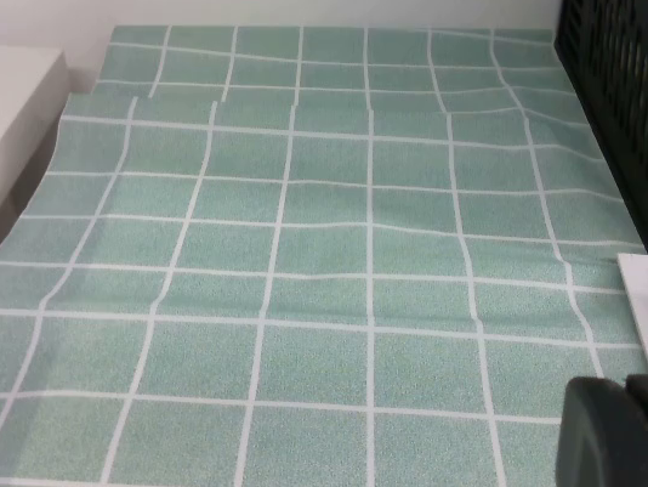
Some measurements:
What margin of depth does point 529,111 have over point 222,270 in mm? A rough figure will do.
About 120 mm.
Need to know if point 527,149 is further from the camera than point 636,256.
Yes.
In this photo, does point 329,357 lie less than 740 mm from the point the shot was taken from?
Yes.
Checking: how far is point 109,371 from my camera right now in mm? A rough figure will do.
About 327 mm.
Tell me the distance between the camera and point 163,265. Report lengths in mm. A rough figure will do.
About 384 mm.
Distance of point 109,371 relative to point 222,270 in mm? A rough figure will do.
About 80 mm.
